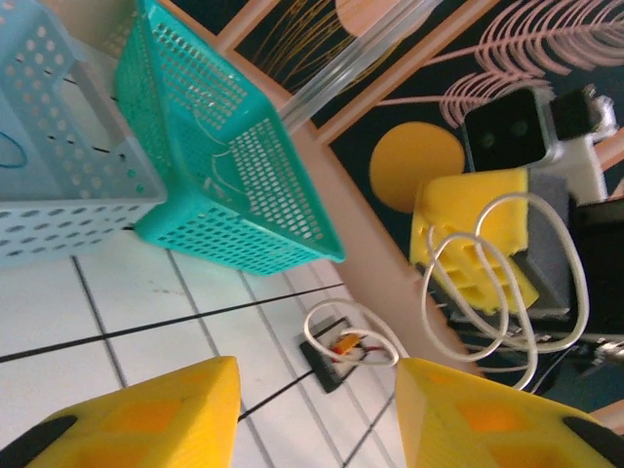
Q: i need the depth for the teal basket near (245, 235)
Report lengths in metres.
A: Approx. 0.378 metres.
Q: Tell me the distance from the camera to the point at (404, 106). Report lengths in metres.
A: Approx. 0.762 metres.
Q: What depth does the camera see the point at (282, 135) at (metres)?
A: Approx. 0.605 metres.
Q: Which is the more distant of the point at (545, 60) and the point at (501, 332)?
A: The point at (545, 60).
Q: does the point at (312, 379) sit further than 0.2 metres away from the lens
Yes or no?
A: Yes.
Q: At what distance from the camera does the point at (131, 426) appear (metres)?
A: Approx. 0.067 metres.
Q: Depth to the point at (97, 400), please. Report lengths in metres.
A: Approx. 0.070 metres.
